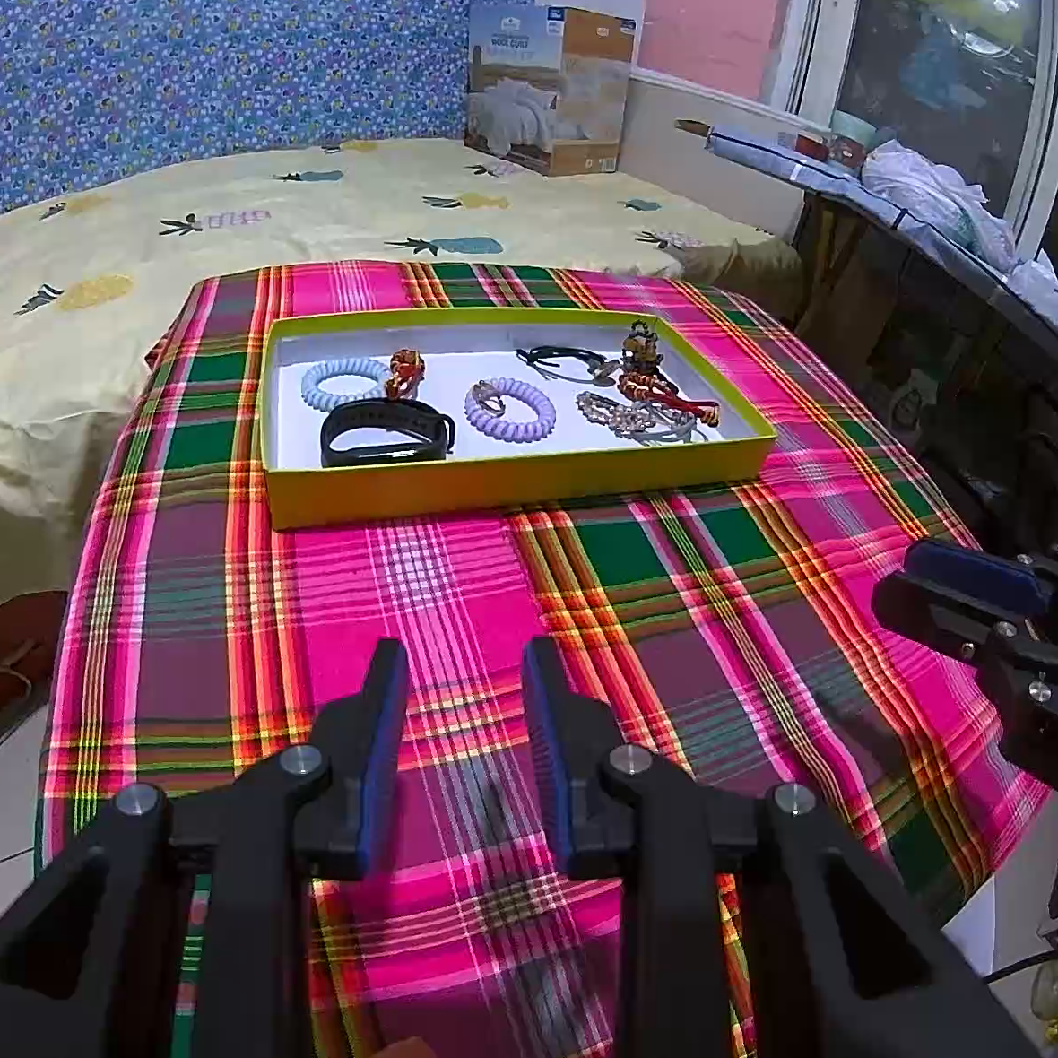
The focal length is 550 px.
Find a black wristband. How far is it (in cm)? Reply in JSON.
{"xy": [417, 419], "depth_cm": 28.0}
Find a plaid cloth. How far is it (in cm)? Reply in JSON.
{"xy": [716, 613], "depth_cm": 23.1}
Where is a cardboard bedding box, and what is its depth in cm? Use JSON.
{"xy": [547, 71], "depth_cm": 108.1}
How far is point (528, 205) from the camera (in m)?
0.987
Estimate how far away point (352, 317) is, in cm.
32.6
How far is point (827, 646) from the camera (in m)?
0.220
